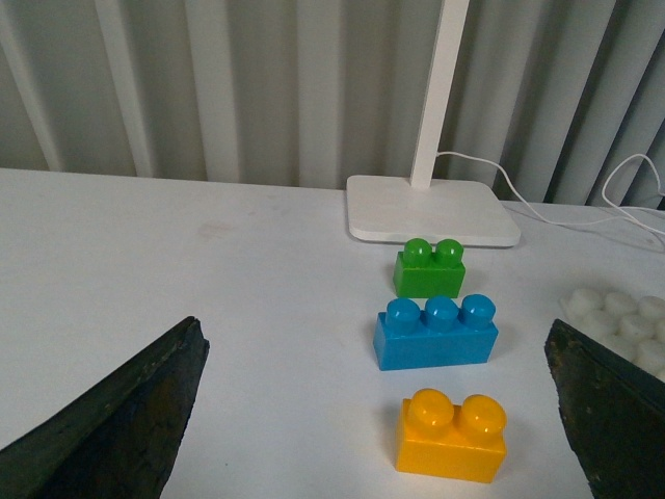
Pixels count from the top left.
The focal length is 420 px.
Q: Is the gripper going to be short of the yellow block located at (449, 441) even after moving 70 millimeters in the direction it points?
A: Yes.
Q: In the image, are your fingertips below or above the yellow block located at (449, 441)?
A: Above.
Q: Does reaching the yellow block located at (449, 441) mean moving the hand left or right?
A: Right.
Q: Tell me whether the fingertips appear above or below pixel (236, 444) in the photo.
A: Above.
